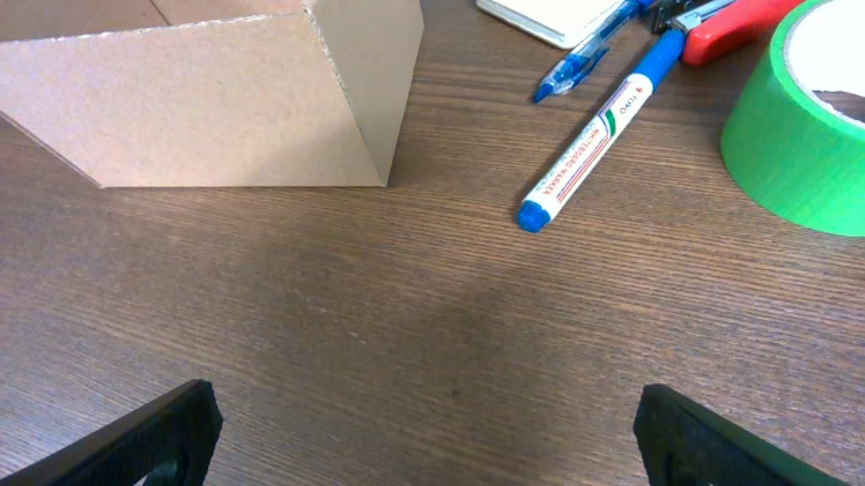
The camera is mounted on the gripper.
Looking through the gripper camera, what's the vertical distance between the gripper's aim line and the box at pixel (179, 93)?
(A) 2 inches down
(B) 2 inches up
B
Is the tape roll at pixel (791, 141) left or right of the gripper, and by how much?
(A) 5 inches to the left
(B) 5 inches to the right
B
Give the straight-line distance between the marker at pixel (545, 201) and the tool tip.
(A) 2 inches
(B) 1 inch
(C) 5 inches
C
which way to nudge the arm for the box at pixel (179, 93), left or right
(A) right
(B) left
B
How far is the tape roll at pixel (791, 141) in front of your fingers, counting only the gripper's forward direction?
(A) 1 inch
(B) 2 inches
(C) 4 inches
C
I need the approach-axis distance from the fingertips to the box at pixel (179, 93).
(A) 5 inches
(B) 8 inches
A
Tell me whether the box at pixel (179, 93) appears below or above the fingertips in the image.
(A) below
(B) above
B
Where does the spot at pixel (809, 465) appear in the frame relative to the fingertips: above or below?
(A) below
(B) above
A
